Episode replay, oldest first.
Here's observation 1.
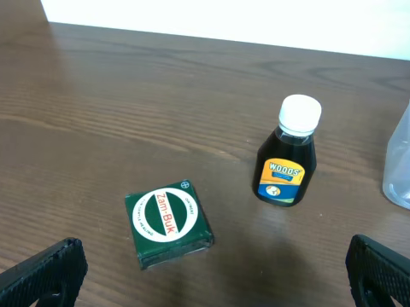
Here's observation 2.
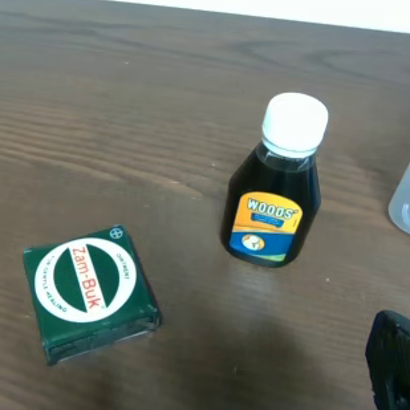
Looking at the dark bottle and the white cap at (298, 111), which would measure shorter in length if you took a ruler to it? white cap
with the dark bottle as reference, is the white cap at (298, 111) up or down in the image up
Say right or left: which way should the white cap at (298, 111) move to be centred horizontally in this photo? left
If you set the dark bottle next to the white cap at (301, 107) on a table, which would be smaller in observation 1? white cap
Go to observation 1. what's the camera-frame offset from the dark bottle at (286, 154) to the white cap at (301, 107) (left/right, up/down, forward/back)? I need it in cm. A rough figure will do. right by 1 / up by 4 / back by 2
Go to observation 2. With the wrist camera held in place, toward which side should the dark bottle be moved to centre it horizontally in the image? left
